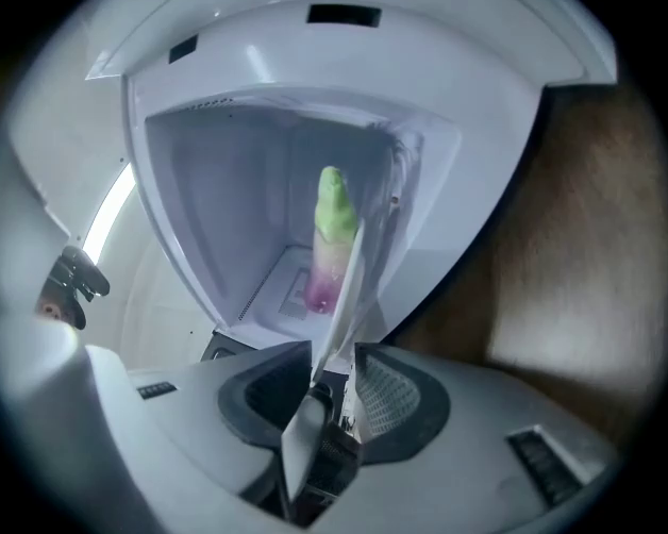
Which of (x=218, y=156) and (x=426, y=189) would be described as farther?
(x=218, y=156)

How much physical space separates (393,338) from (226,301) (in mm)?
221

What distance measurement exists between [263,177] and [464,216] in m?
0.260

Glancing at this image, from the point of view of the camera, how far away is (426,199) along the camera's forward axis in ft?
0.219

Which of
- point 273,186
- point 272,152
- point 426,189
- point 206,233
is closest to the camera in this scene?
point 426,189

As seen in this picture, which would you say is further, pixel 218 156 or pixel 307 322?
pixel 307 322

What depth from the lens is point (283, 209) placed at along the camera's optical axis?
0.326 metres

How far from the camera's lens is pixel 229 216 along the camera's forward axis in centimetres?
17.1

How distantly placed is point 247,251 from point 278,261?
115 millimetres

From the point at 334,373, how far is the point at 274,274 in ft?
0.716

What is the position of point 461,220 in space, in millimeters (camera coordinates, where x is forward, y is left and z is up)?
(61, -59, 21)

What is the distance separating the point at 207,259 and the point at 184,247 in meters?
0.037

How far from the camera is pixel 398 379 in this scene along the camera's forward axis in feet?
0.221

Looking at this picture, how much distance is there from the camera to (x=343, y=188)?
7.9cm

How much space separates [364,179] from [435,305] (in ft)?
0.847

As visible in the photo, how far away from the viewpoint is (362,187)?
0.292 meters

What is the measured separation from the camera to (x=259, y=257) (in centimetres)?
27.7

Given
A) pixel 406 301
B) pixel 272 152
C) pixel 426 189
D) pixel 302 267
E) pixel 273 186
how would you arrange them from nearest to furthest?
pixel 426 189, pixel 406 301, pixel 272 152, pixel 273 186, pixel 302 267

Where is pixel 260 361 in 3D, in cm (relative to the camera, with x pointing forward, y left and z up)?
(6.8, 3.6, -4.6)

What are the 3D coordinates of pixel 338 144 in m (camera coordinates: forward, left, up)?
(0.234, -0.008, 0.209)

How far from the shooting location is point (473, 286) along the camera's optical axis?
0.079m

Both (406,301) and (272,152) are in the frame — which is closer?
(406,301)

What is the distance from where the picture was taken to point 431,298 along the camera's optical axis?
11.5cm
